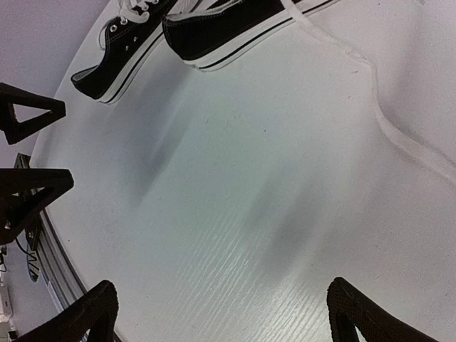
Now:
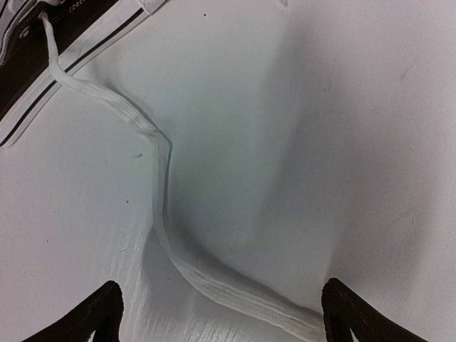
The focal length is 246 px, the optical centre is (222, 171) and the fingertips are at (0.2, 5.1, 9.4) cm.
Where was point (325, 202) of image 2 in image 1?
out of view
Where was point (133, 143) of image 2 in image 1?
[350, 65]
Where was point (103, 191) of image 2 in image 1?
[329, 91]
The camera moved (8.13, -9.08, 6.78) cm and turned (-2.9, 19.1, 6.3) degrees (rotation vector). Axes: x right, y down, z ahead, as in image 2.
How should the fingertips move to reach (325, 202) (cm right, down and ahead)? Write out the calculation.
Match in image 1: out of view, so can't triangulate
Depth ≈ 10.1 cm
Right of the camera ≈ 4.5 cm
Down from the camera ≈ 1.4 cm
Offset = (right, down, depth) - fingertips = (4.5, 1.4, 10.1) - (0.2, 5.1, 9.4) = (4.3, -3.7, 0.7) cm
Would the fingertips close on that exact spot? no
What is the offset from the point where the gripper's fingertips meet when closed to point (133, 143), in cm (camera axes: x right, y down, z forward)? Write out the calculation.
Match in image 1: (350, 65)
Lens distortion: too large to triangulate
Depth ≈ 12.3 cm
Right of the camera ≈ -4.7 cm
Down from the camera ≈ -1.5 cm
Offset = (right, down, depth) - fingertips = (-4.7, -1.5, 12.3) - (0.2, 5.1, 9.4) = (-4.9, -6.6, 2.9) cm
Would the fingertips close on that exact spot? no
